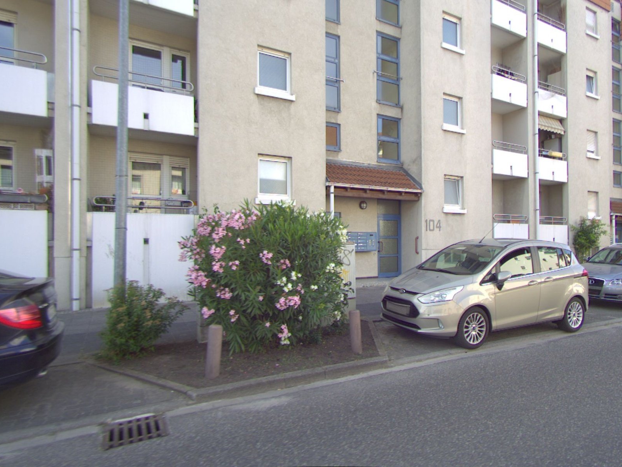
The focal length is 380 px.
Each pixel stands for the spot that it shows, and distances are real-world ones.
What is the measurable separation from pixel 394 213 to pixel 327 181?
359cm

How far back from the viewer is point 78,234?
8330mm

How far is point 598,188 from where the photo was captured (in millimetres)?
17640

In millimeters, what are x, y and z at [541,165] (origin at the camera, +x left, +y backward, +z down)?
(-9733, -15579, -2770)

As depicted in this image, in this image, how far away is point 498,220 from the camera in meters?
14.3

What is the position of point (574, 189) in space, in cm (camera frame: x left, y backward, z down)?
(-1208, -1678, -192)

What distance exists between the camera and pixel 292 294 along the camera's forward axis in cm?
471

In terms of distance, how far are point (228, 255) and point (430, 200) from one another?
955 cm

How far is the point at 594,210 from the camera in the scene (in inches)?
690

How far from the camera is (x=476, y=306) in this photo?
18.6ft

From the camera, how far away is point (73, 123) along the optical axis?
824 cm

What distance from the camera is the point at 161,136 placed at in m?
9.72

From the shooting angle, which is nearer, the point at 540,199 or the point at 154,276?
the point at 154,276

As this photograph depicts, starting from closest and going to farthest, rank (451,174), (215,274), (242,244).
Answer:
1. (242,244)
2. (215,274)
3. (451,174)

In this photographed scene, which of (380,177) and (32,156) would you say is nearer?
(32,156)

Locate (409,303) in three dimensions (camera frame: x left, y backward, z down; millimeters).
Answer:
(-1513, -5755, 1022)

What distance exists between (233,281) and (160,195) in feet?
21.4

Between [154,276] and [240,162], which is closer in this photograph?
[154,276]

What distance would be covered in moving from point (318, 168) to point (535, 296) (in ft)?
21.5

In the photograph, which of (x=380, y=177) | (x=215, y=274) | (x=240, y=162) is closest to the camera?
(x=215, y=274)

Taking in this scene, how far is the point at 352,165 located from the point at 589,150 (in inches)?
520

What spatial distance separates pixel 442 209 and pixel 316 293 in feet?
30.2

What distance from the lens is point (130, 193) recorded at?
10.1 m
